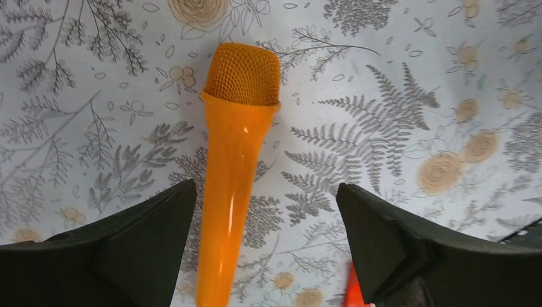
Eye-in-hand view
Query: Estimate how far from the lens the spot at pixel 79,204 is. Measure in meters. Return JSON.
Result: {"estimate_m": 0.216}
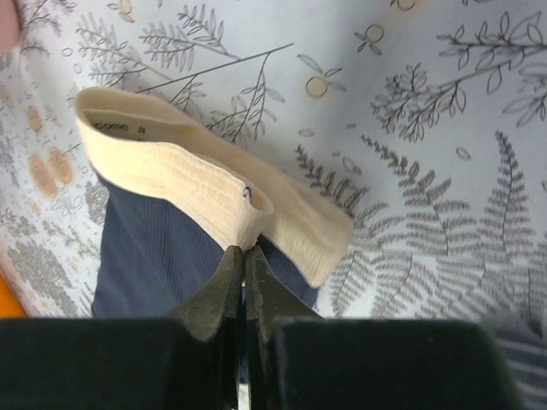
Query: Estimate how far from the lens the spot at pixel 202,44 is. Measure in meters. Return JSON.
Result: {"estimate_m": 0.163}
